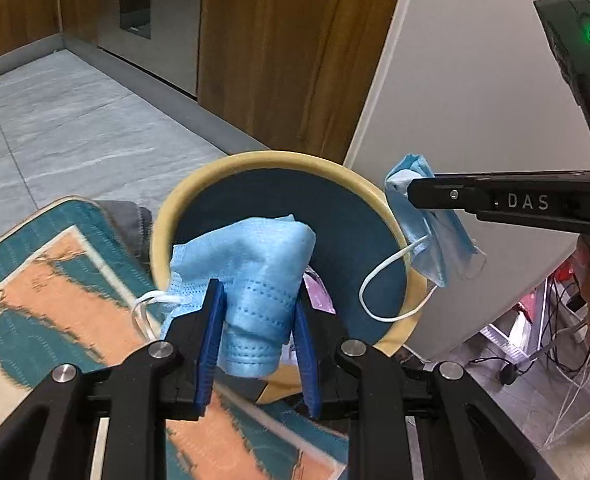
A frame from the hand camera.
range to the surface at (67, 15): 0.833 meters
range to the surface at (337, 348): 0.082 meters
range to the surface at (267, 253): 0.112 meters
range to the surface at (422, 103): 0.295 meters
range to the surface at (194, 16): 0.522 meters
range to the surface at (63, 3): 0.804 meters
